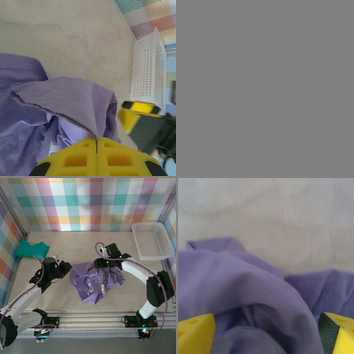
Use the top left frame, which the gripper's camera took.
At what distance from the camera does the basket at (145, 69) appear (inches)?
23.2 in.
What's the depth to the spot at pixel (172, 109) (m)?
0.723 m.
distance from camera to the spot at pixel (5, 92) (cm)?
22.1 cm.
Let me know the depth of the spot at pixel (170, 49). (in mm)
782 mm.
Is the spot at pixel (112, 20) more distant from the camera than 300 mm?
Yes.
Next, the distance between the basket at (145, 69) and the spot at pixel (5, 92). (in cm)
51.4 cm.
